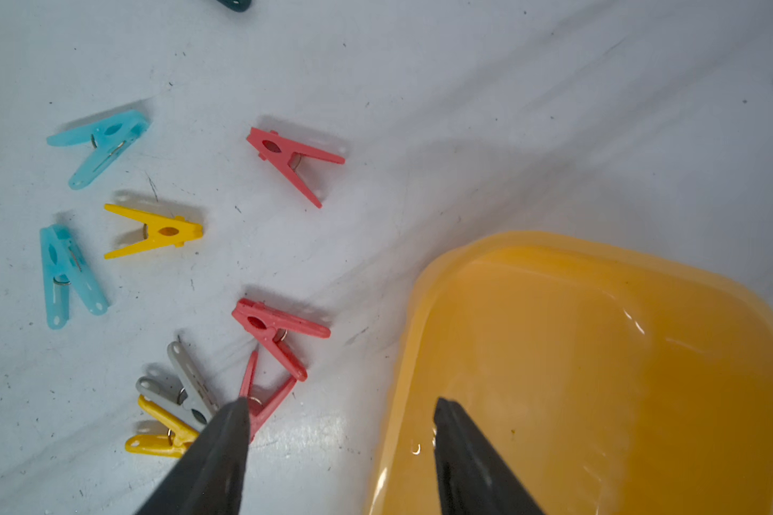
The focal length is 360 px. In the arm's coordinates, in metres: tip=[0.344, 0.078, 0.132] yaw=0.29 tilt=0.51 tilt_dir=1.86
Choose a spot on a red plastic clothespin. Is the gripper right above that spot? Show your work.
Red plastic clothespin: pixel (275, 401)
Spot straight below the gripper: (345, 318)
Gap right in the image ≈ -0.038 m
Gap up in the image ≈ -0.041 m
Image right, in the arm's axes = (cos(yaw), sin(yaw)) = (cos(0.29), sin(0.29)) = (0.958, 0.286)
Image up, in the arm's axes = (-sin(yaw), cos(yaw)) = (-0.286, 0.958)
Move = gap right × image right + gap up × image up = -0.038 × (0.958, 0.286) + (-0.041) × (-0.286, 0.958) = (-0.025, -0.050) m
Target = tip + move = (0.344, 0.078) + (-0.025, -0.050) = (0.319, 0.028) m
Distance to move = √((-0.025)² + (-0.050)²) = 0.056 m
Lined up (within 0.02 m)? 0.056 ≥ 0.02, so no
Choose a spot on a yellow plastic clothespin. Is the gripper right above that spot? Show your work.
Yellow plastic clothespin: pixel (152, 445)
Spot straight below the gripper: (345, 318)
Gap right in the image ≈ -0.109 m
Gap up in the image ≈ -0.068 m
Image right, in the arm's axes = (cos(yaw), sin(yaw)) = (cos(0.29), sin(0.29)) = (0.958, 0.286)
Image up, in the arm's axes = (-sin(yaw), cos(yaw)) = (-0.286, 0.958)
Move = gap right × image right + gap up × image up = -0.109 × (0.958, 0.286) + (-0.068) × (-0.286, 0.958) = (-0.085, -0.096) m
Target = tip + move = (0.344, 0.078) + (-0.085, -0.096) = (0.259, -0.018) m
Distance to move = √((-0.085)² + (-0.096)²) = 0.128 m
Lined up (within 0.02 m)? 0.128 ≥ 0.02, so no
